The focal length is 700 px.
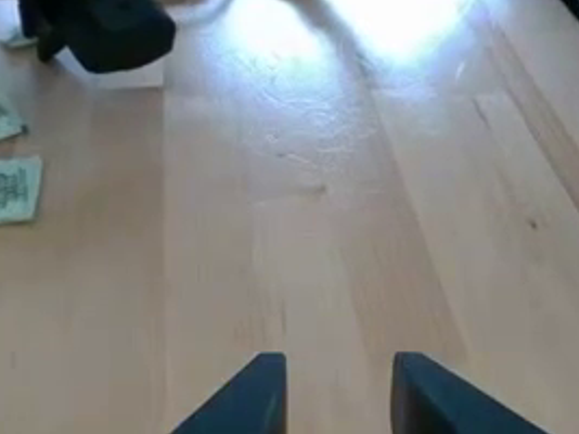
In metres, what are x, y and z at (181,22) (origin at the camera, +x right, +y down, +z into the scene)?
(-0.086, -0.152, 0.559)

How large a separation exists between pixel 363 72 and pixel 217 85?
0.343 ft

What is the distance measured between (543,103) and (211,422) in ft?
1.514

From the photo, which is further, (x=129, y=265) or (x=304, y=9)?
(x=304, y=9)

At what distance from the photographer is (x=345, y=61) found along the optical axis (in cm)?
52.2

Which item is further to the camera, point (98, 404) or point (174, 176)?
point (174, 176)

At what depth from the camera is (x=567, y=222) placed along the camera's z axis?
0.404 m

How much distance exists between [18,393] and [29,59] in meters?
0.291

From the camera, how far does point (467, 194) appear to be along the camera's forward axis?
419mm

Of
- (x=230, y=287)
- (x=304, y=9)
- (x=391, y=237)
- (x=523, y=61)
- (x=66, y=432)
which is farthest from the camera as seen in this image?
(x=304, y=9)

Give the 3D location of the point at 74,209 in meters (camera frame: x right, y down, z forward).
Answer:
(-0.123, -0.004, 0.397)

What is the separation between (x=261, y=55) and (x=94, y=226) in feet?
0.676

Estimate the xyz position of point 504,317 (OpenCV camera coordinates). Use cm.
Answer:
(10.6, 5.0, 35.1)

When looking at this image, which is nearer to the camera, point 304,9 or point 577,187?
point 577,187

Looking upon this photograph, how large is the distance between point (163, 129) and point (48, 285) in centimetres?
14.3

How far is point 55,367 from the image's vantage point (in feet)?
1.042

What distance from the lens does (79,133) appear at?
450 mm

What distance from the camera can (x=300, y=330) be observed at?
1.116 feet

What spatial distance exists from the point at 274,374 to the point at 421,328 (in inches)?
10.19

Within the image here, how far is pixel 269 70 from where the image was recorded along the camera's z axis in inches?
20.14

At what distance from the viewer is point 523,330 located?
1.135 ft

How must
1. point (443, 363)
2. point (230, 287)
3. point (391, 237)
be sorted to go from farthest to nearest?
1. point (391, 237)
2. point (230, 287)
3. point (443, 363)

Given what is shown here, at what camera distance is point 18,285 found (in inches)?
13.94
